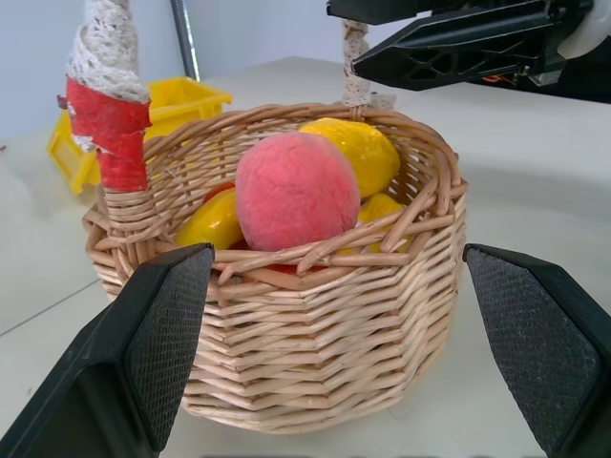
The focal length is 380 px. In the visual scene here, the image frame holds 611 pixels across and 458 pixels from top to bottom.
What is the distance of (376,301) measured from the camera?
14.6 centimetres

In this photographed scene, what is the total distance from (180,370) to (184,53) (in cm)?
100.4

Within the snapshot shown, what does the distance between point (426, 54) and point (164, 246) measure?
0.12m

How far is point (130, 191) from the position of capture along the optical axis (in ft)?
0.43

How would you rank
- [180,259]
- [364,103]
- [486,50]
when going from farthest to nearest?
[364,103] → [486,50] → [180,259]

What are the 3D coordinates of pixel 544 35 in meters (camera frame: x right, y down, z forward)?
(0.089, -0.072, 0.138)

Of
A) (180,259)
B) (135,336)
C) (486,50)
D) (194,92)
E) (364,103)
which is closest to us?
(135,336)

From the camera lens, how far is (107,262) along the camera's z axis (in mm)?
146

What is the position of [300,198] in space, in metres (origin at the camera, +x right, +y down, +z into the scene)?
(-0.002, -0.014, 0.171)

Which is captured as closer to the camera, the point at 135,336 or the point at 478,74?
the point at 135,336

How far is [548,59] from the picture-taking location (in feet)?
0.48

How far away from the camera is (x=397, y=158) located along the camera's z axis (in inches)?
9.39

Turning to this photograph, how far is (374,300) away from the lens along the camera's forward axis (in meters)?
0.15

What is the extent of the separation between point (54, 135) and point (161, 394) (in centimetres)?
47.4

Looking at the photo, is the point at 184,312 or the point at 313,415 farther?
the point at 313,415

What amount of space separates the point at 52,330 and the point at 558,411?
0.29 m

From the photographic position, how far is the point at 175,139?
26.2 cm

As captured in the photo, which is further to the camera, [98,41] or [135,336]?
[98,41]

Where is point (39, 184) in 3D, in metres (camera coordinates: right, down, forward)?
(-0.302, -0.052, 0.424)

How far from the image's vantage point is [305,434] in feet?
0.58

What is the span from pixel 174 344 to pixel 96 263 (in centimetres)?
9.8

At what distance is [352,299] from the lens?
14.3 centimetres

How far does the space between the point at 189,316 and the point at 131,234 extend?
0.07 meters
